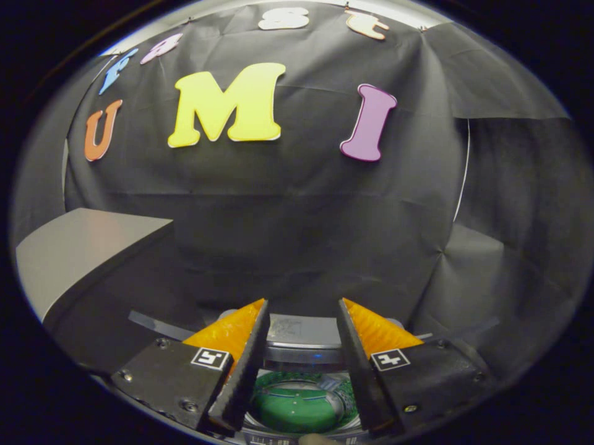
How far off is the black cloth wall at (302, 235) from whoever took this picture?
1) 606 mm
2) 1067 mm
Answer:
1)
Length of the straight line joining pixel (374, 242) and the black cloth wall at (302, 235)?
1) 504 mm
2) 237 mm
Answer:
2)
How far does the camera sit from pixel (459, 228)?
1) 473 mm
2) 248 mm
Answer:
1)
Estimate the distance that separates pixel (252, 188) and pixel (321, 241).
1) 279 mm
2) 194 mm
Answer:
1)
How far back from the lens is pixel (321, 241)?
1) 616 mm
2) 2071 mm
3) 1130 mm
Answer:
1)
